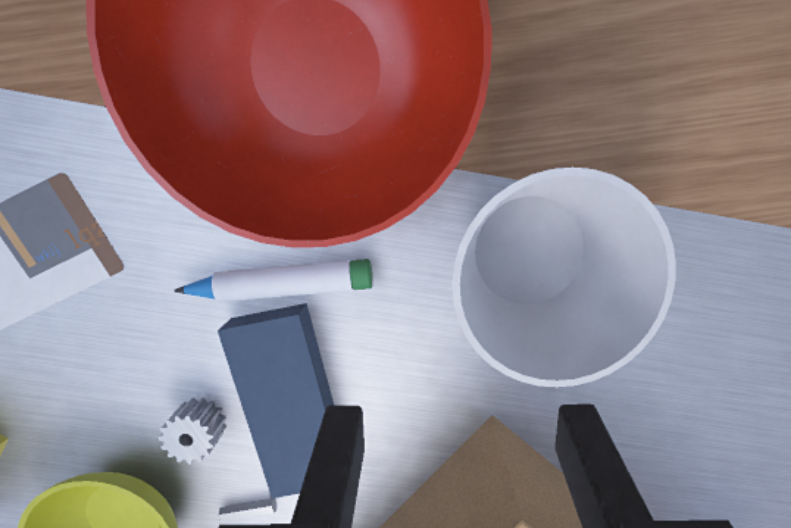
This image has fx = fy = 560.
* **claw alignment to the card at (34, 253) (m):** left: 0.208 and up: 0.004
* **offset to the driver bit at (247, 509), gripper frame (m):** left: 0.114, down: 0.144 and forward: 0.132
* **the block at (278, 389) left-right offset from the jaws (m):** left: 0.086
